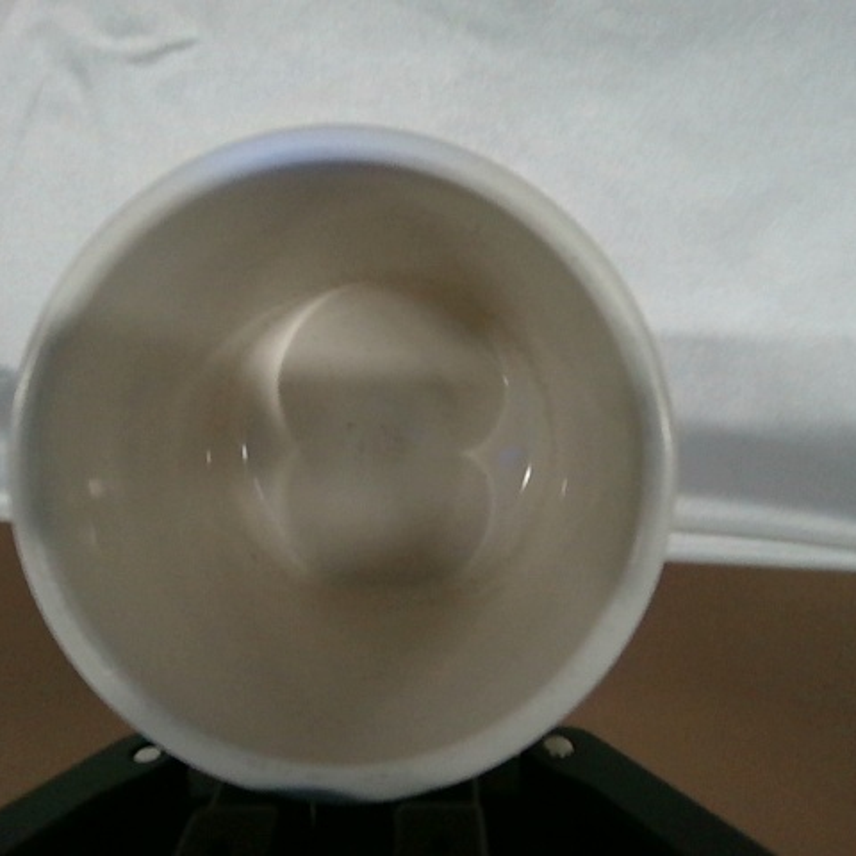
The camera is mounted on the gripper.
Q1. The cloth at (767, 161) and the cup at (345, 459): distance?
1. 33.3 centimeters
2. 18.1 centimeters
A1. 2

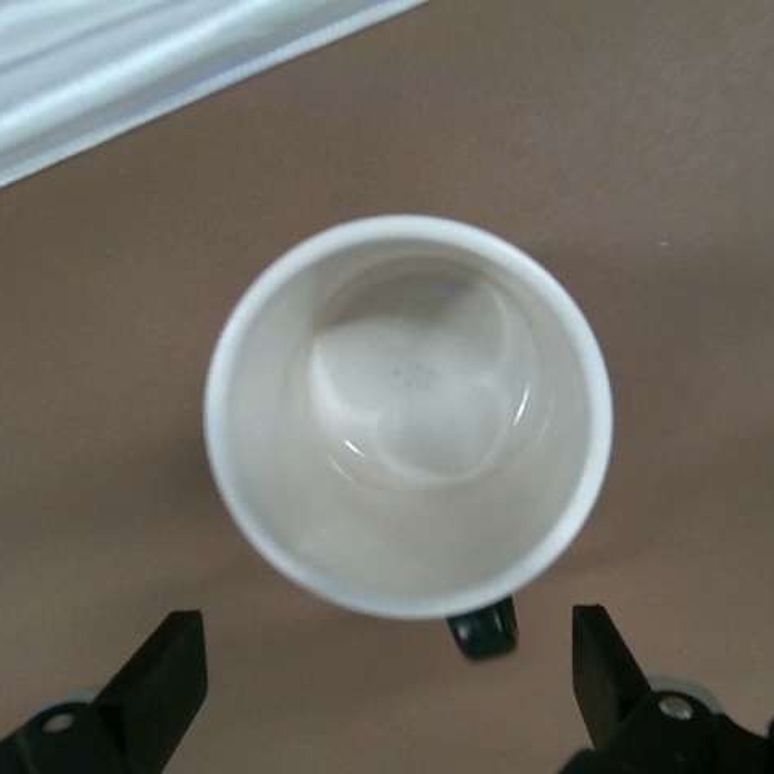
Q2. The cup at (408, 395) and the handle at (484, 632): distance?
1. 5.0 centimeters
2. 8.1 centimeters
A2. 2

